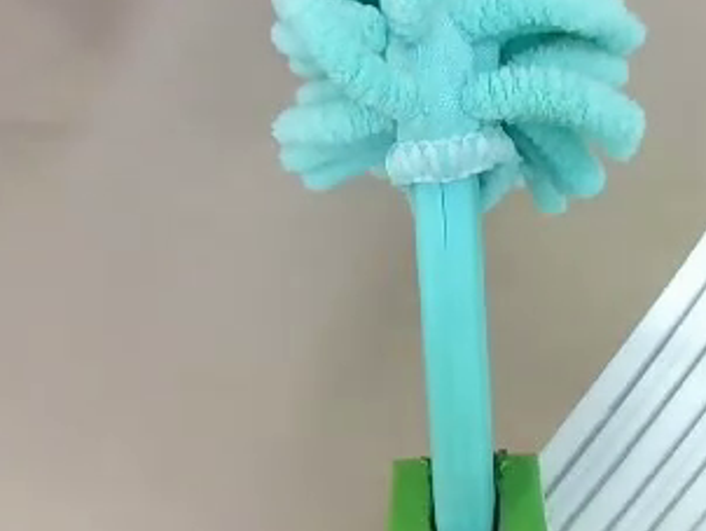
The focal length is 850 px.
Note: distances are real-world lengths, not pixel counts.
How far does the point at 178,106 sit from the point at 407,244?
0.142 meters

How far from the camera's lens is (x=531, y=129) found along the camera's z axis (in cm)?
11.8

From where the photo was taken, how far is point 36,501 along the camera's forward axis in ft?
1.610

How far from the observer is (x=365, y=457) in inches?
18.56

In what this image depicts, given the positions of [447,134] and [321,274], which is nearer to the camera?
[447,134]

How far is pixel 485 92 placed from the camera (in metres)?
0.112

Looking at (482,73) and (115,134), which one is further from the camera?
(115,134)

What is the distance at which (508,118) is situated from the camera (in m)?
0.114

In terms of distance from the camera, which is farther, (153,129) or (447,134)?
(153,129)

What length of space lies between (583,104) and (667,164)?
346mm

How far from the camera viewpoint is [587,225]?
0.439 m

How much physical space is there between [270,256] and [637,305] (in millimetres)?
201

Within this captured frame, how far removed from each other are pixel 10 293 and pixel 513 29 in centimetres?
42.0

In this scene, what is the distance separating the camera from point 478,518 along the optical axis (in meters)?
0.124

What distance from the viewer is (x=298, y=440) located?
0.472 meters

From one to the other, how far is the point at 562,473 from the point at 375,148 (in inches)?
21.36

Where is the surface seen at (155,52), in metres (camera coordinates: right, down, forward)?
(-0.106, -0.113, 0.437)

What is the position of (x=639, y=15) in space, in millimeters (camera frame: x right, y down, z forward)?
(150, -132, 416)

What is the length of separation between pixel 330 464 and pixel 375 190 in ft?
0.514

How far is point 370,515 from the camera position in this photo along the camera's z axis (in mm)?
478

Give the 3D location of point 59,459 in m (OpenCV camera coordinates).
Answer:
(-0.178, 0.116, 0.484)
